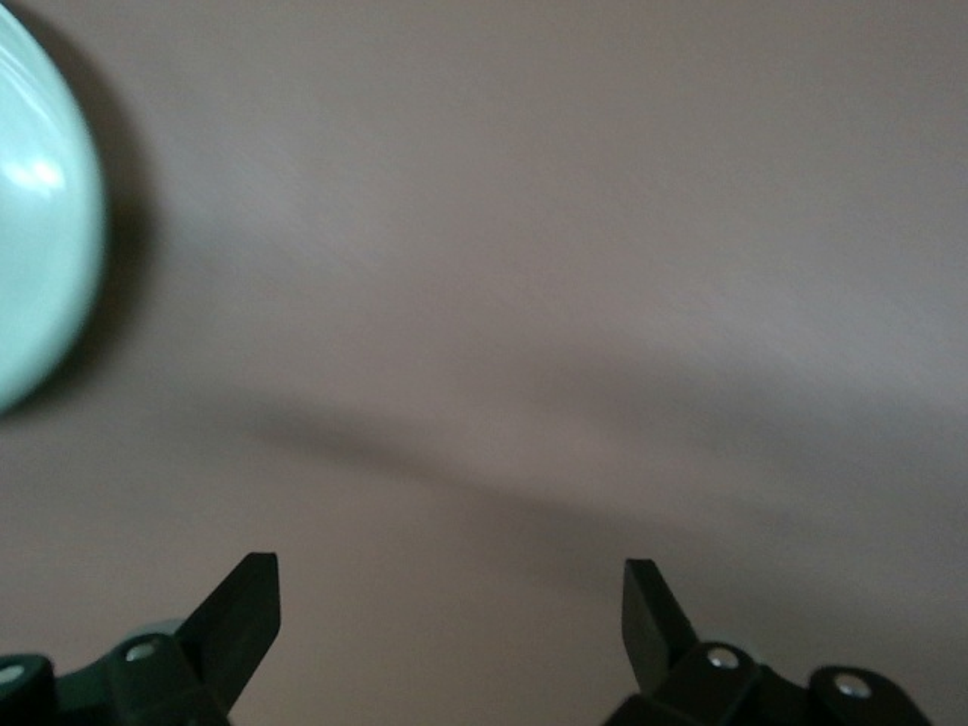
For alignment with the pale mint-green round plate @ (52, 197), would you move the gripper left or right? Relative to the gripper, the pale mint-green round plate @ (52, 197) is on the left.
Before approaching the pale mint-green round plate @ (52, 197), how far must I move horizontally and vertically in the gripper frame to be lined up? The sideways and vertical offset from the gripper's axis to the pale mint-green round plate @ (52, 197) is 0.178 m left and 0.128 m up.
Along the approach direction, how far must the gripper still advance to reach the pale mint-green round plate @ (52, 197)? For the fingertips to be even with the pale mint-green round plate @ (52, 197), the arm must advance 0.097 m.
